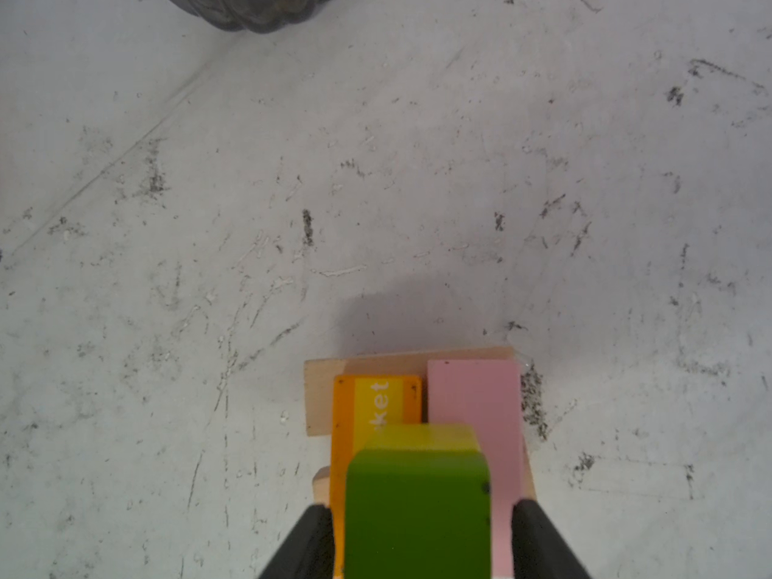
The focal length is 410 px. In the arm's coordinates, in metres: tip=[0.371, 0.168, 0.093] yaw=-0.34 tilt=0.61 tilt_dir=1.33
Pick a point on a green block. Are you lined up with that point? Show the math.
Green block: pixel (419, 494)
Going straight down, the gripper lands at: (414, 523)
Offset right in the image ≈ 0.002 m
Offset up in the image ≈ 0.009 m
Image right, in the arm's axes = (cos(yaw), sin(yaw)) = (cos(-0.34), sin(-0.34)) = (0.943, -0.333)
Image up, in the arm's axes = (-sin(yaw), cos(yaw)) = (0.333, 0.943)
Move = offset right · image right + offset up · image up = 0.002 · (0.943, -0.333) + 0.009 · (0.333, 0.943) = (0.005, 0.008) m
New position = tip + move = (0.371, 0.168) + (0.005, 0.008) = (0.376, 0.176) m
Distance to move = √(0.005² + 0.008²) = 0.009 m
Lined up (within 0.02 m)? 0.009 < 0.02, so yes
